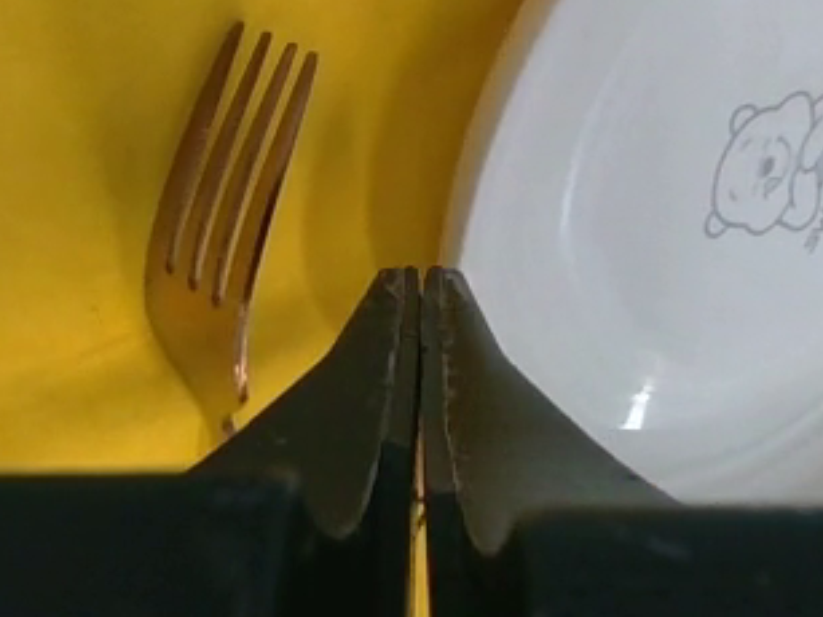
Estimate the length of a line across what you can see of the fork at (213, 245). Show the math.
Real span ≈ 5.8 cm
Edges: (185, 381), (257, 35)
Span in pixels = √((257 − 185)² + (381 − 35)²) = 353 px
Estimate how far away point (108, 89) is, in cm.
14.8
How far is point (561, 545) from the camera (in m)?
0.033
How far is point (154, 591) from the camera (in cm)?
3.2
